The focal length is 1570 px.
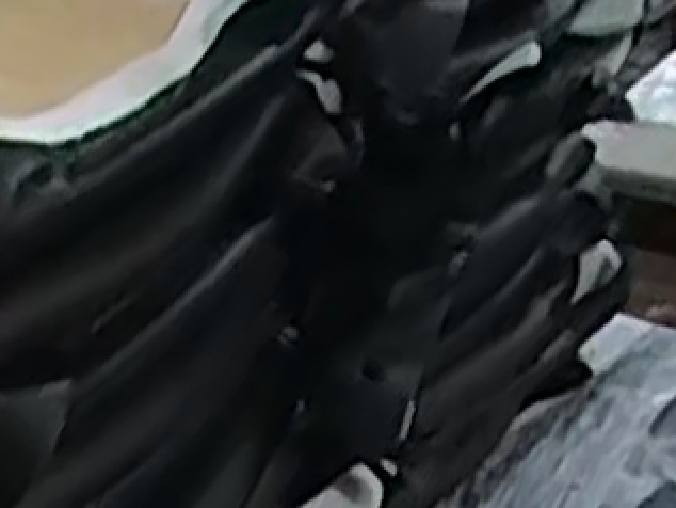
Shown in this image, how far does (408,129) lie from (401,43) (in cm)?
6.6

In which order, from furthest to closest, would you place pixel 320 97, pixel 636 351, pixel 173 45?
pixel 636 351, pixel 320 97, pixel 173 45

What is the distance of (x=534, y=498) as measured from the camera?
5.012 feet

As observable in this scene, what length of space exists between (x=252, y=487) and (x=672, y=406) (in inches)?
22.53

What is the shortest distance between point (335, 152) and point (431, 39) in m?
0.113

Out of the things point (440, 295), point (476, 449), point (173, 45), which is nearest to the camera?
point (173, 45)

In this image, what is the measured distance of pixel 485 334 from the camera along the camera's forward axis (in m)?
1.526

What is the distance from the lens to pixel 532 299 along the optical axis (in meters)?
1.604

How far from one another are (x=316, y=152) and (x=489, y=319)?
0.360m

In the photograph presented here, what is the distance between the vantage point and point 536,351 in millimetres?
1618

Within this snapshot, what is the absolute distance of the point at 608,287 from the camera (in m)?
1.739

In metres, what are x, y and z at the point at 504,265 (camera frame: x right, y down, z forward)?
(0.145, 0.010, 1.389)

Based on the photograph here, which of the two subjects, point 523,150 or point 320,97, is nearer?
point 320,97

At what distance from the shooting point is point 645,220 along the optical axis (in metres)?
2.502

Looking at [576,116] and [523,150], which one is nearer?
[523,150]

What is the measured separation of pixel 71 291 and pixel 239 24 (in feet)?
1.326

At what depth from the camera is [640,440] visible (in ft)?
5.307

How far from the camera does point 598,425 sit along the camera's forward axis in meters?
1.643

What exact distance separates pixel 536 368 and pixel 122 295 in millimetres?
481

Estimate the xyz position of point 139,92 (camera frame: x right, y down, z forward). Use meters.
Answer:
(-0.129, -0.105, 1.016)

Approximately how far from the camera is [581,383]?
170.6cm

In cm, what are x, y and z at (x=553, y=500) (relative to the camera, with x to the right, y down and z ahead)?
(20.6, 23.6, 153.0)
